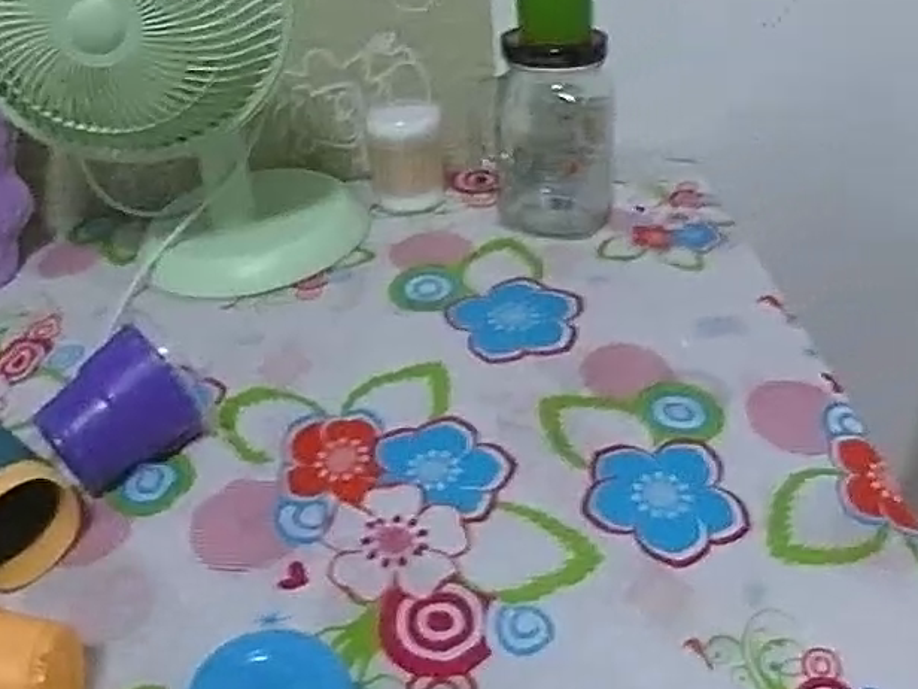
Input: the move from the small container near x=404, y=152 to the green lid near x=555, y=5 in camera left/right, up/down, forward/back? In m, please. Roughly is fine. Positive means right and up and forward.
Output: [0.10, 0.06, -0.12]
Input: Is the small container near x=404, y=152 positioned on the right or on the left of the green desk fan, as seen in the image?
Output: right
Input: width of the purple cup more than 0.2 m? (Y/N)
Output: N.
